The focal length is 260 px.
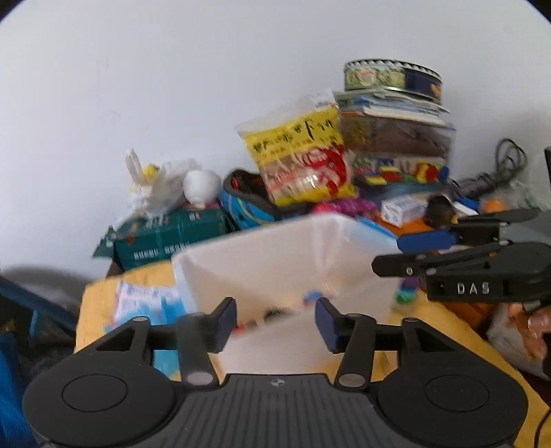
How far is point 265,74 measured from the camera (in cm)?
57.6

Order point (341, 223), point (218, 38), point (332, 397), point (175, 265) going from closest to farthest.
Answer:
point (332, 397), point (175, 265), point (341, 223), point (218, 38)

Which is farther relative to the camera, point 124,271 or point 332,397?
point 124,271

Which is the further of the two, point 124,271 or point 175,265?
point 124,271

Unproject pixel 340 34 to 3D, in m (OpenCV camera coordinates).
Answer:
(0.193, -0.621, 0.548)

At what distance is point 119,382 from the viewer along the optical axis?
51 millimetres

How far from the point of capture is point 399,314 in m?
0.38

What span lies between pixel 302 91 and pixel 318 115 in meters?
0.10

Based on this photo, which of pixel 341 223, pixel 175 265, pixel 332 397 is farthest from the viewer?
pixel 341 223

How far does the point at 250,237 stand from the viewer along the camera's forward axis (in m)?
0.36

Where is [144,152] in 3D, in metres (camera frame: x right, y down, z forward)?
(-0.347, -0.247, 0.587)

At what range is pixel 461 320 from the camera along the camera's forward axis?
1.074ft

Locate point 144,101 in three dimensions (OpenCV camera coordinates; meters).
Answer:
(-0.338, -0.372, 0.524)

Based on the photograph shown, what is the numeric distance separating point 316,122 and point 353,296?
50.5 cm

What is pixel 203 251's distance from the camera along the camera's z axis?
0.33 meters

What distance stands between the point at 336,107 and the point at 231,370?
0.64 meters

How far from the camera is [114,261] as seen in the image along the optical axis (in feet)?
1.62

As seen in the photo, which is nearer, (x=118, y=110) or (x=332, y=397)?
(x=332, y=397)

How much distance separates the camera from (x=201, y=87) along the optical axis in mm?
554

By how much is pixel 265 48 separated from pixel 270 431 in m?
0.75

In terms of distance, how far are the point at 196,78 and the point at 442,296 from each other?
0.69 meters

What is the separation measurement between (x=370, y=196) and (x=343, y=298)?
0.41 m

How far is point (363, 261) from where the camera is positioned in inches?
14.80
